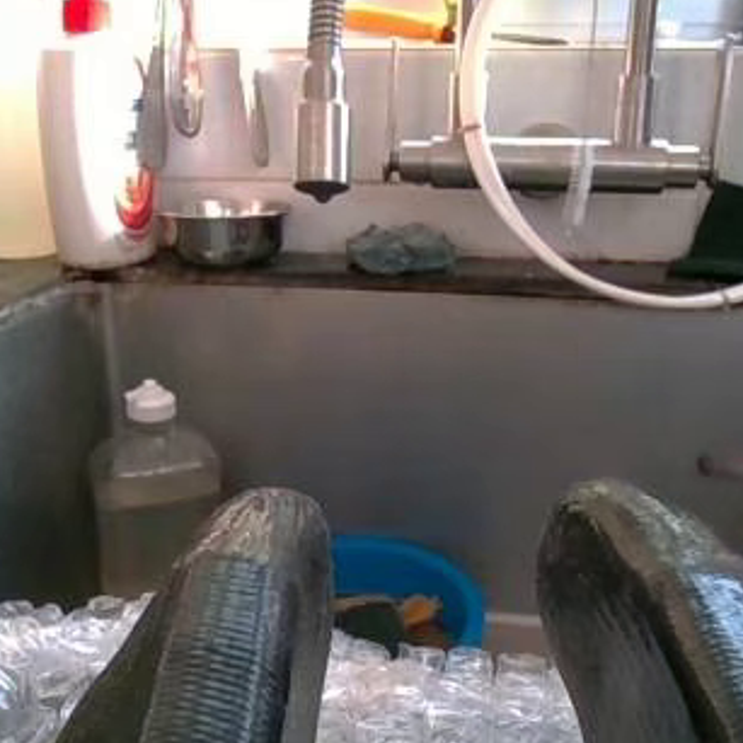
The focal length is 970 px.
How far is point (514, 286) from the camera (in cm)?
57.8
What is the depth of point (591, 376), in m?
0.58
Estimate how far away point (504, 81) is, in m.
0.59
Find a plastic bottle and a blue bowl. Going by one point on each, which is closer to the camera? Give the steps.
Plastic bottle: at (88, 76), depth ≈ 57.3 cm
Blue bowl: at (395, 567), depth ≈ 63.3 cm
Comparison: 57.3 < 63.3
Closer to the camera: plastic bottle
